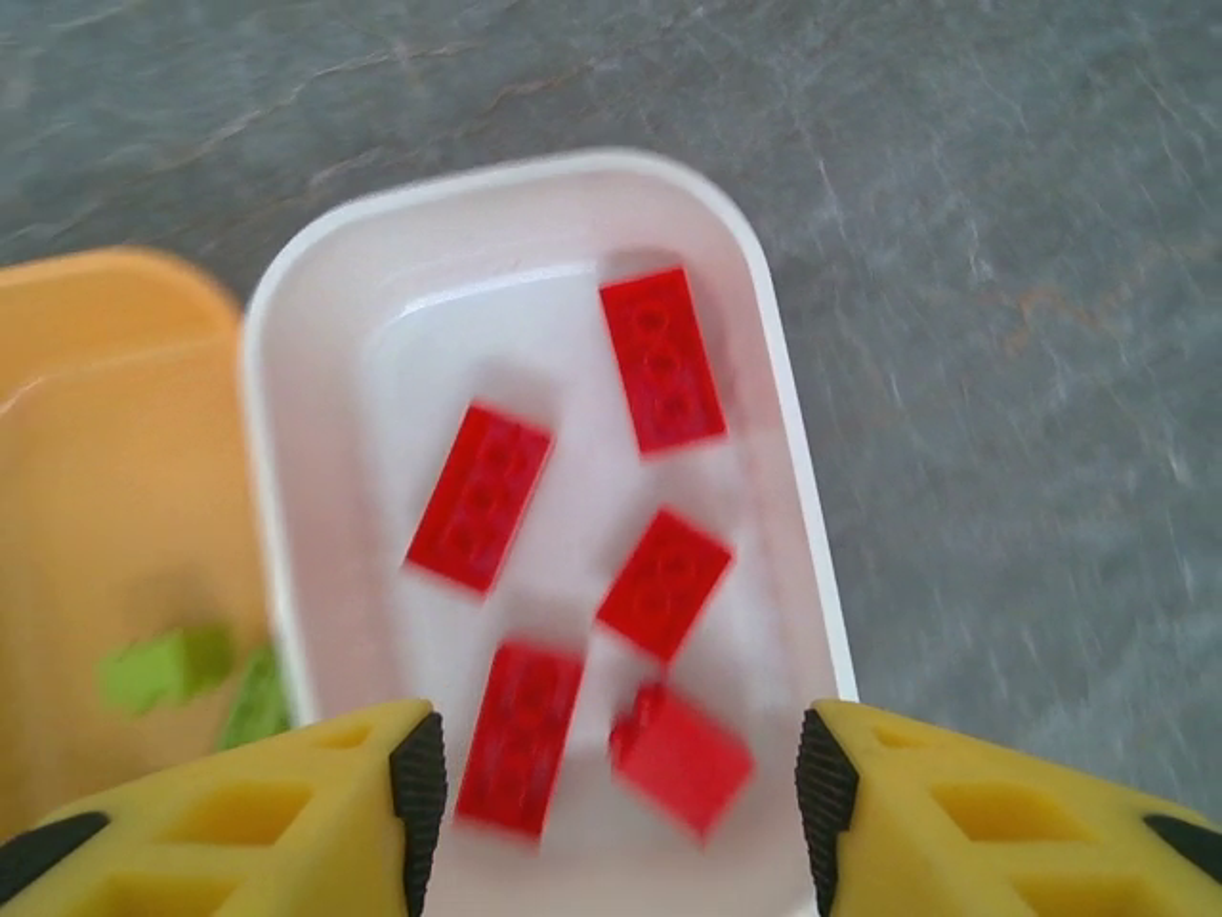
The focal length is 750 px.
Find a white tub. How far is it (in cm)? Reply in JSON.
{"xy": [518, 213], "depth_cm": 24.9}
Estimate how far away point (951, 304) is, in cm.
28.2
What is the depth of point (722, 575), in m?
0.26
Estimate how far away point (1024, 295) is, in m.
0.28
